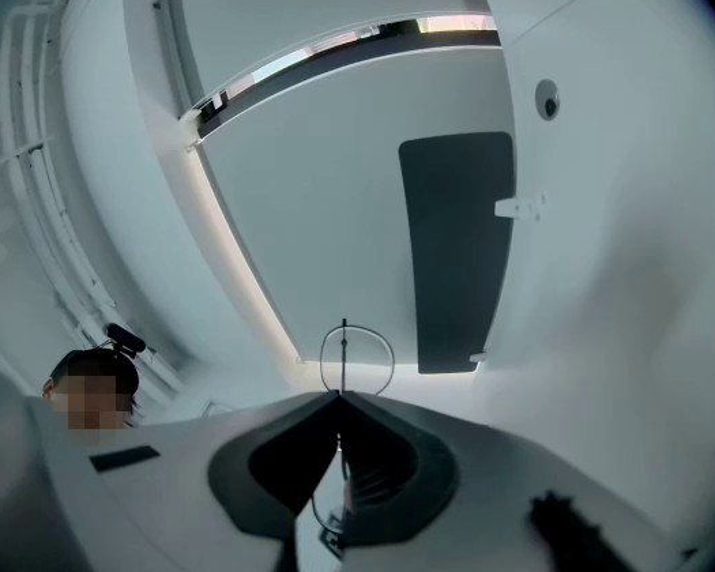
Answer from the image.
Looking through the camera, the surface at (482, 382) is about 70.8 cm away.
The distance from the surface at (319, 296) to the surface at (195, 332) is 99.7 cm.
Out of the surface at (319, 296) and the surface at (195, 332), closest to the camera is the surface at (319, 296).
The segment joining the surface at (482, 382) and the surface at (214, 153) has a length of 137.4 cm.
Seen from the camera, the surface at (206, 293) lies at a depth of 85.1 cm.
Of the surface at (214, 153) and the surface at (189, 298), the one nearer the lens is the surface at (214, 153).
